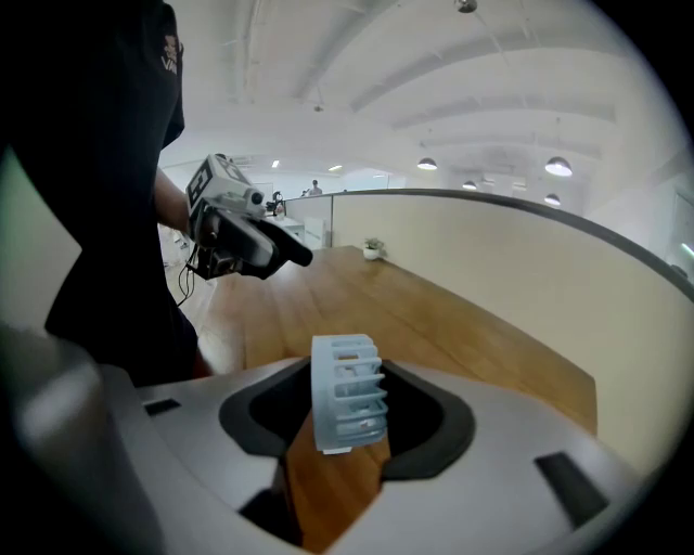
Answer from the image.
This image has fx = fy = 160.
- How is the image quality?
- Bright, slightly soft, with fisheye distortion
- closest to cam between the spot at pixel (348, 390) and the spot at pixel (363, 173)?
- the spot at pixel (348, 390)
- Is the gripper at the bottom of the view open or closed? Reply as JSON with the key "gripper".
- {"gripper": "closed"}
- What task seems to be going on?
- A light blue ribbed plastic part is being held in the gripper above a wooden table.
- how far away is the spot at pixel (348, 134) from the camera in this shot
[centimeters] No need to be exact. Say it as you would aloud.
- three hundred fifty-four centimetres
